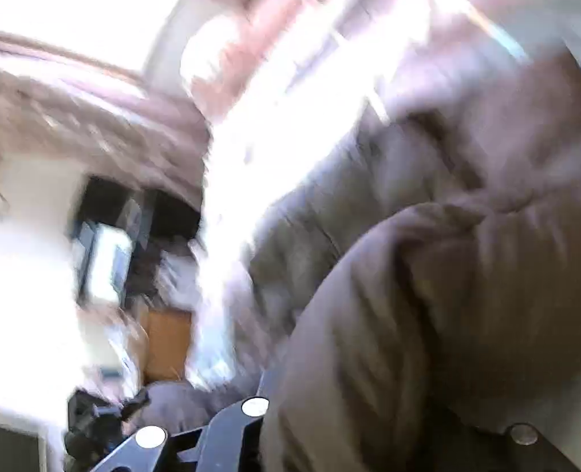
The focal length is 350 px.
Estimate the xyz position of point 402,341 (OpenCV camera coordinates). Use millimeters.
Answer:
(23, 22, 69)

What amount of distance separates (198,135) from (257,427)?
74.74 inches

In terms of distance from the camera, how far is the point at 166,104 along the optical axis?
5.443 ft

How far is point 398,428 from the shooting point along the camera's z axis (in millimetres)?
64

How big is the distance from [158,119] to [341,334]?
1.897 meters

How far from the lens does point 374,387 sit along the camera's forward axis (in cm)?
6.6

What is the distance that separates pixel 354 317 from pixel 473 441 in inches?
1.59

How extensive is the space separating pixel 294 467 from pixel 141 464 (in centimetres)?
3.2

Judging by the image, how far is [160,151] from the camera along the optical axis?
174.2 centimetres

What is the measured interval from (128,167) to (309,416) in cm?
190.0

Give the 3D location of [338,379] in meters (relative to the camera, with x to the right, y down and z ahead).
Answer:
(0.009, 0.029, 0.068)

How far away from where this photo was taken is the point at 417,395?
0.217 ft

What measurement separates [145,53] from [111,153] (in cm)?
53.3

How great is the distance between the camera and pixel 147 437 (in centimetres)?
6.6

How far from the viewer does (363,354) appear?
0.069 metres

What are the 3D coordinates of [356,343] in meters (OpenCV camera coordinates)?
(0.014, 0.022, 0.071)

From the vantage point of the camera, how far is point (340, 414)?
2.51 inches

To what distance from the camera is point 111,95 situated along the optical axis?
156.7 cm
